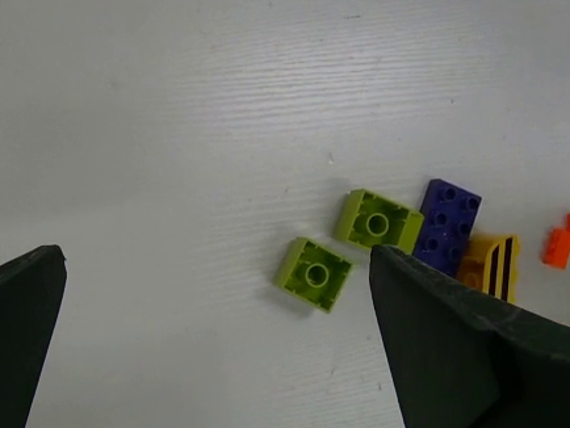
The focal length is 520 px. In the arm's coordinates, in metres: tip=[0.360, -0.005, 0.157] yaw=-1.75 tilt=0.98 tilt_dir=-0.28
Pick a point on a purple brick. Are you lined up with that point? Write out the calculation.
Purple brick: pixel (449, 206)
Where the gripper would land, going straight down: (186, 250)
Error right in the image ≈ 0.158 m
Error up in the image ≈ 0.025 m
Image right, in the arm's axes = (cos(yaw), sin(yaw)) = (cos(-1.75), sin(-1.75)) = (-0.178, -0.984)
Image up, in the arm's axes = (-sin(yaw), cos(yaw)) = (0.984, -0.178)
Move = error right × image right + error up × image up = 0.158 × (-0.178, -0.984) + 0.025 × (0.984, -0.178) = (-0.004, -0.160) m
New position = tip + move = (0.360, -0.005) + (-0.004, -0.160) = (0.356, -0.165) m
Length of the move = √((-0.004)² + (-0.160)²) = 0.160 m
Lined up (within 0.02 m)? 0.160 ≥ 0.02, so no
